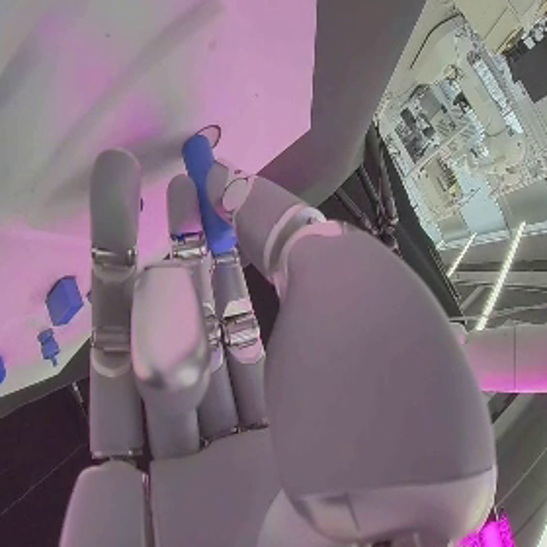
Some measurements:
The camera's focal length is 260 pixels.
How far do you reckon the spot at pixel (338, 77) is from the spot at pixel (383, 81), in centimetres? About 11.0 centimetres, straight-line.
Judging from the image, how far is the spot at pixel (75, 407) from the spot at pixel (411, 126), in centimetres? roughly 368.7 centimetres
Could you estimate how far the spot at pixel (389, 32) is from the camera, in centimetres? I'd say 16.9 centimetres.
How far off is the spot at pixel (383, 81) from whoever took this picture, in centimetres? 25.3 centimetres.
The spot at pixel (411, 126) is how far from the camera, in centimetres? Roughly 281.7 centimetres.
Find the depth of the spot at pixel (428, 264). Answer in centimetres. 140.1 centimetres.
